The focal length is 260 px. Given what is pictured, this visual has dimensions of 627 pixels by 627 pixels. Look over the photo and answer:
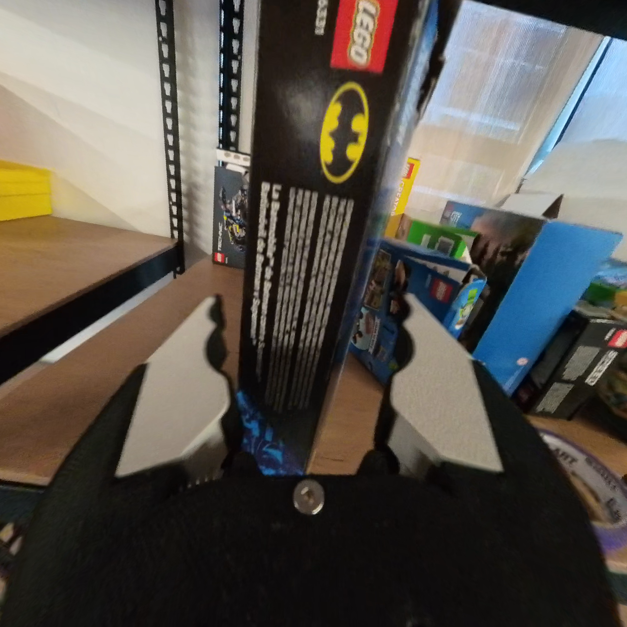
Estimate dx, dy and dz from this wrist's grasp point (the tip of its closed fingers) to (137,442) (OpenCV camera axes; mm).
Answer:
(-41, 44, -90)

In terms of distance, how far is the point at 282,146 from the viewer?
8.4 cm

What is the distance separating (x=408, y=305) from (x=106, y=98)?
0.810 meters

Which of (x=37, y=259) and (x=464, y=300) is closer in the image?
(x=464, y=300)

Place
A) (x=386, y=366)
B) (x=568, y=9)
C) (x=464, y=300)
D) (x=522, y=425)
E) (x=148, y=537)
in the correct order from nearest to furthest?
(x=148, y=537) → (x=522, y=425) → (x=464, y=300) → (x=386, y=366) → (x=568, y=9)

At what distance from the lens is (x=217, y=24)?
1.679ft

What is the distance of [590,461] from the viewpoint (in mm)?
246

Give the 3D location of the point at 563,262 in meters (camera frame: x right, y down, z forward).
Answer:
(0.251, -0.051, 0.265)

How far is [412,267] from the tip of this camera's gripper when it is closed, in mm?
161

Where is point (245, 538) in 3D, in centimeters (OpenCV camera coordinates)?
(-1.2, 3.8, 4.5)

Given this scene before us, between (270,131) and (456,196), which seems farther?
(456,196)

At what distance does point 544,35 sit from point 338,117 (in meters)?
0.790

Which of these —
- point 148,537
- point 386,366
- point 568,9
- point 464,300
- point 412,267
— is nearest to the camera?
point 148,537

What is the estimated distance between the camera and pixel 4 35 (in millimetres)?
526

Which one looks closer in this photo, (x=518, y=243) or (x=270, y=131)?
(x=270, y=131)

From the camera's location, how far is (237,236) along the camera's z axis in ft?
1.795

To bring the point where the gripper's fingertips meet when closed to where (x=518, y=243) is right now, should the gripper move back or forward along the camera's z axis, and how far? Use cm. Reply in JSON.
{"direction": "forward", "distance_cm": 12.6}

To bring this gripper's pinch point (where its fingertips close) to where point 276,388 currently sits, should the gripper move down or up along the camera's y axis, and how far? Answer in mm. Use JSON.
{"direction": "down", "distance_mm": 49}

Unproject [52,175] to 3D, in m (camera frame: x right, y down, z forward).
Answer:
(-0.636, -0.337, 0.642)

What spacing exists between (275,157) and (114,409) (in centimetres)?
8.9

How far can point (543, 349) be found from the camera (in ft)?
1.043

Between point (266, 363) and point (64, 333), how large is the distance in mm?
410

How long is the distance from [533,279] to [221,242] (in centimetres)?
52.0

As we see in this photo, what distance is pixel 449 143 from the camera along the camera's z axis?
61.8 centimetres

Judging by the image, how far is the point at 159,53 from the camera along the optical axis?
51.8 cm

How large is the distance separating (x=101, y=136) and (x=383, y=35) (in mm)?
805

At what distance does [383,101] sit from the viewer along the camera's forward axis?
0.243 feet
